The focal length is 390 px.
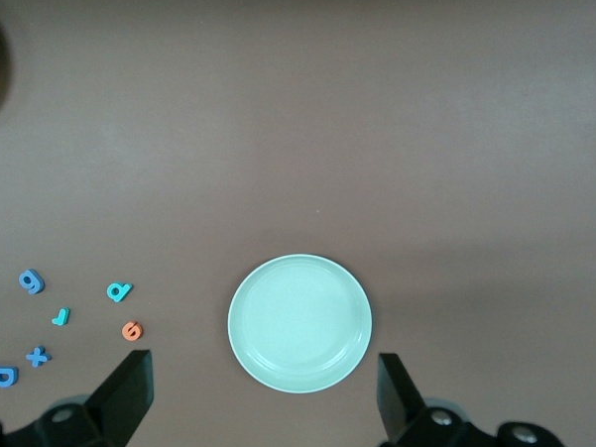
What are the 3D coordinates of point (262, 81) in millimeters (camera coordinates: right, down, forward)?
(-48, -191, 514)

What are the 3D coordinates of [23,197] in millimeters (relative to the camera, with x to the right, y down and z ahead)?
(-385, -36, 529)

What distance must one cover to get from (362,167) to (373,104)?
0.085 metres

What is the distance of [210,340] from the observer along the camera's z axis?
1.818 ft

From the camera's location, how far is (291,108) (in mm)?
519

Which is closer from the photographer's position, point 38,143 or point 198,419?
point 38,143

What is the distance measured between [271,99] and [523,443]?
48.7cm

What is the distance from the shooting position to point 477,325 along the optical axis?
554mm

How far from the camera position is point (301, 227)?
0.537 metres

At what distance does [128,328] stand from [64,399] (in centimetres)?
15.2

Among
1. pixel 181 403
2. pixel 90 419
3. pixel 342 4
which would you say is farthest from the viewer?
pixel 181 403

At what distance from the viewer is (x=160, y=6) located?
50.3cm

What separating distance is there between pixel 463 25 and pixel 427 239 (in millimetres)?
291

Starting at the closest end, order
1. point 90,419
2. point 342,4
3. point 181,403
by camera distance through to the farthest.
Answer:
point 90,419 < point 342,4 < point 181,403

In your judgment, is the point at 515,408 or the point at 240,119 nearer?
the point at 240,119

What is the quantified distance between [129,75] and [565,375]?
0.753 m

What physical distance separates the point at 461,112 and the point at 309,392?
1.482 feet

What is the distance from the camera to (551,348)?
0.559 m

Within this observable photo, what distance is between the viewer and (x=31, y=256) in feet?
1.764

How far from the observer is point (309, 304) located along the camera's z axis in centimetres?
54.6

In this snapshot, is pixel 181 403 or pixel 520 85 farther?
pixel 181 403

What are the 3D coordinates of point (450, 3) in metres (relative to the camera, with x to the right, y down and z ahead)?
(0.203, -0.293, 0.506)

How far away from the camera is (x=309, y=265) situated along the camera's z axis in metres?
0.537
